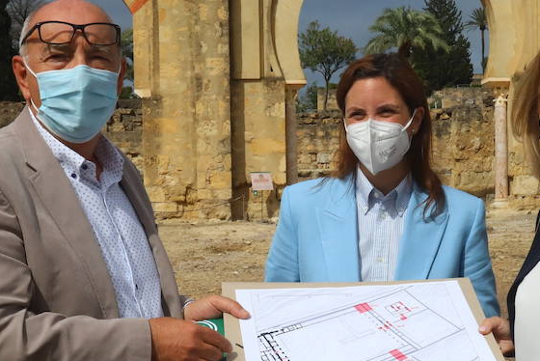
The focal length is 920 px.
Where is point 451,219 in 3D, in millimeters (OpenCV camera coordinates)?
(470, 101, 2362)

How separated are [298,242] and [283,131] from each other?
1220cm

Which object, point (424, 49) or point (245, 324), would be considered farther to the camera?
point (424, 49)

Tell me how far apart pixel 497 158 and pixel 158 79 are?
224 inches

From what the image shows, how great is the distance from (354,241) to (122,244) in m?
0.61

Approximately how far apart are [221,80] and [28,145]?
1254 centimetres

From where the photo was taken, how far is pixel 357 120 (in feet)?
7.97

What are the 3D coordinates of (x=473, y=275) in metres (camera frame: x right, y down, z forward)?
(0.53, 0.25, 2.36)

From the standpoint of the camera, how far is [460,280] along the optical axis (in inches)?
83.6

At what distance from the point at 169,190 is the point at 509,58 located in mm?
5860

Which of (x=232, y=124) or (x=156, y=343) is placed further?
(x=232, y=124)

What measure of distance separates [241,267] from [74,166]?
25.1 feet

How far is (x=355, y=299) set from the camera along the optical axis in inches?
81.8

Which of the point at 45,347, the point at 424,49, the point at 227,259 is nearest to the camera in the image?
the point at 45,347

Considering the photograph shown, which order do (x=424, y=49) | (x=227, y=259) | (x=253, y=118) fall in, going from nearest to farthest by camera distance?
(x=227, y=259) → (x=253, y=118) → (x=424, y=49)

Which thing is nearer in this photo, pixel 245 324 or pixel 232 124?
pixel 245 324

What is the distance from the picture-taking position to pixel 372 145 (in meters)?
2.39

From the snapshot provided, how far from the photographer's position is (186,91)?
14.8 metres

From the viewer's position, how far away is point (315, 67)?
2012 inches

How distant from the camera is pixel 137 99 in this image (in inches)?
861

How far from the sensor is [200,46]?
1451cm

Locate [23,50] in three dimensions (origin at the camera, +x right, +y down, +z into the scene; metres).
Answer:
(-0.58, -0.30, 2.22)

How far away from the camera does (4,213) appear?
184 cm
